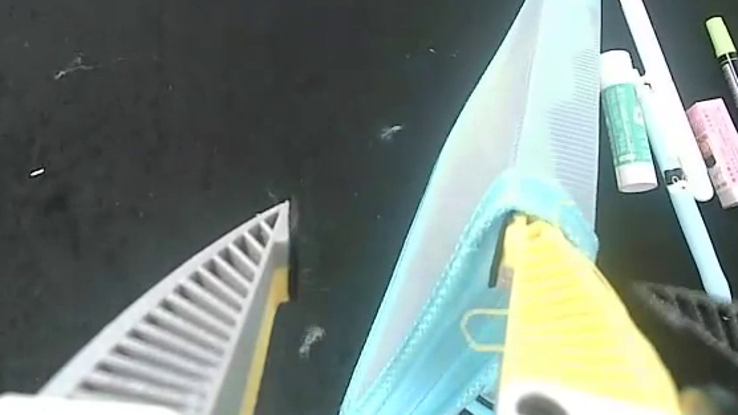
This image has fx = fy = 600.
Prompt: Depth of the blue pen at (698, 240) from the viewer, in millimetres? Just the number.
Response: 283

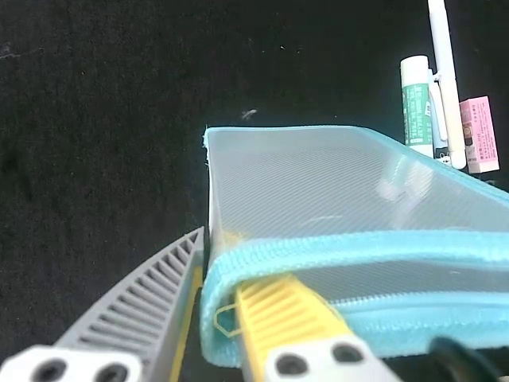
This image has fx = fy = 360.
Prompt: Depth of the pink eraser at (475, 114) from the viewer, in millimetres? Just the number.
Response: 241

